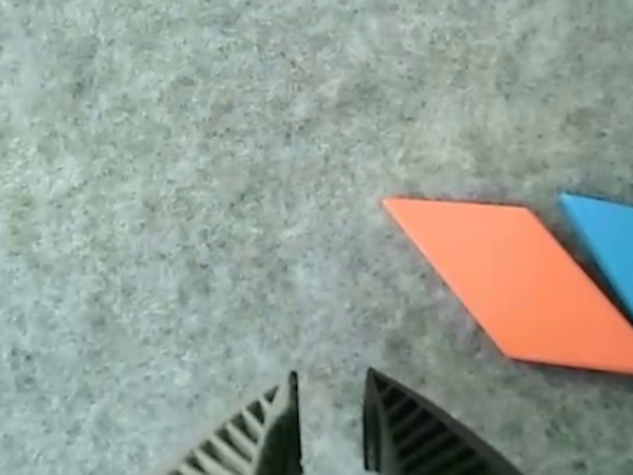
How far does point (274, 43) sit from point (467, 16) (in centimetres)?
5.1

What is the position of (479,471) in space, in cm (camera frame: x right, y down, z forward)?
(2.4, 3.5, 9.5)

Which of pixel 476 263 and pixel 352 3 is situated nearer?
pixel 476 263

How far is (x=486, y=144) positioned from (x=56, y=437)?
0.13 meters

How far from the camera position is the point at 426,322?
6.09 inches

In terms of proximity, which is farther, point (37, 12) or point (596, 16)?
point (37, 12)

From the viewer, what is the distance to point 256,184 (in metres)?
0.17

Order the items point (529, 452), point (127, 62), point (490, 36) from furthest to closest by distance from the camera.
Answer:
point (127, 62) > point (490, 36) > point (529, 452)

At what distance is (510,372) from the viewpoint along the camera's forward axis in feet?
0.48

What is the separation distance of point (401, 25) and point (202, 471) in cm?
12.4

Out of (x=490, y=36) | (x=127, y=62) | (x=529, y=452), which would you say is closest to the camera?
(x=529, y=452)

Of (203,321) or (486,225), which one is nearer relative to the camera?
(486,225)

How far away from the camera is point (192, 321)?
0.558 feet

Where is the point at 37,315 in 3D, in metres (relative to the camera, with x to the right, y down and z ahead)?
(-0.074, 0.021, 0.182)

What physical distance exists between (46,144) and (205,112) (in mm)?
47

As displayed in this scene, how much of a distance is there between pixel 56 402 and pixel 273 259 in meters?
0.07

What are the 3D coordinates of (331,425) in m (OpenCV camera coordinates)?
(0.004, 0.045, 0.155)

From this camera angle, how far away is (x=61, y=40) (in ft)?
0.67

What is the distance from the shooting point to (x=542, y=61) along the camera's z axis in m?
0.16

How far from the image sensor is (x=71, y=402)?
174 millimetres

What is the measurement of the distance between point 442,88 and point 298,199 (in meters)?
0.05

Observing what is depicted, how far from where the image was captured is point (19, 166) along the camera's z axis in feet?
0.64

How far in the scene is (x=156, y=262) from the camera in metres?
0.18
